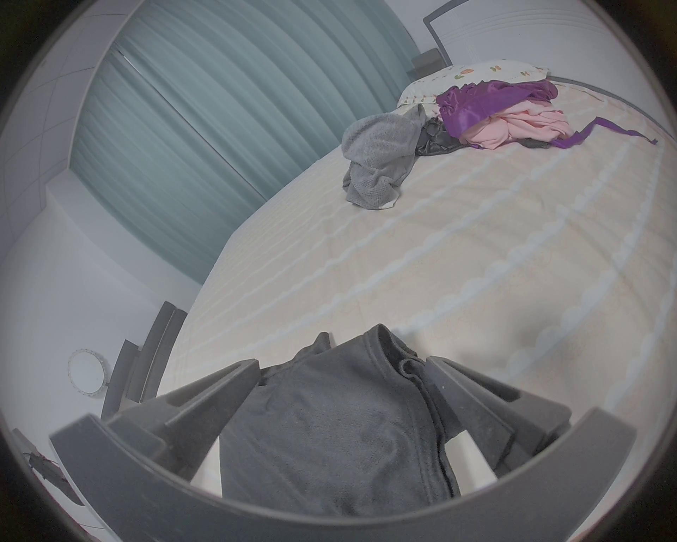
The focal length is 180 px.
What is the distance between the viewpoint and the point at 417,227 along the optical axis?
229 millimetres

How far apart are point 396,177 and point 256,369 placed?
35.5 cm

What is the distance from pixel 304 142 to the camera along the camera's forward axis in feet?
3.934

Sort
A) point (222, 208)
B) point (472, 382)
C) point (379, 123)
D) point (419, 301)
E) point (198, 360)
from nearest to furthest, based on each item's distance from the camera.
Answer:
point (472, 382) < point (419, 301) < point (379, 123) < point (198, 360) < point (222, 208)

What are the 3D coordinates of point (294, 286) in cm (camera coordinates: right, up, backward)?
(-7.8, -2.7, -32.2)

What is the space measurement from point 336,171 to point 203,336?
28.15 inches

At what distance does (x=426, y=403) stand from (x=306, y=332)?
6.70 inches

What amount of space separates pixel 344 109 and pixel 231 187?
1110 millimetres

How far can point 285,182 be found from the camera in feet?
4.624

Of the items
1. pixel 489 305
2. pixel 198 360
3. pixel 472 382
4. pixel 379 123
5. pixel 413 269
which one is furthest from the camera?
pixel 198 360

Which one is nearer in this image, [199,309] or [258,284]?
[258,284]

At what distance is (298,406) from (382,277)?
0.557ft

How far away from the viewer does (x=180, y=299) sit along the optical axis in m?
1.821

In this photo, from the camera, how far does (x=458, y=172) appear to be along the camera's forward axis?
0.790ft

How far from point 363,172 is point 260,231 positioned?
603mm

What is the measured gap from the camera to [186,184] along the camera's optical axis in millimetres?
1269

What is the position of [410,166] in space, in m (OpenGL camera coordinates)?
(0.148, 0.213, -0.329)

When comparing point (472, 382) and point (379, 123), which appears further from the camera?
point (379, 123)

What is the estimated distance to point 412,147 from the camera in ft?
1.051

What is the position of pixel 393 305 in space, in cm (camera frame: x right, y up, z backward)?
(5.9, -3.7, -18.8)

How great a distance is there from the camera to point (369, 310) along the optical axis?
0.203 metres

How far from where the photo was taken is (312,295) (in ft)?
0.907
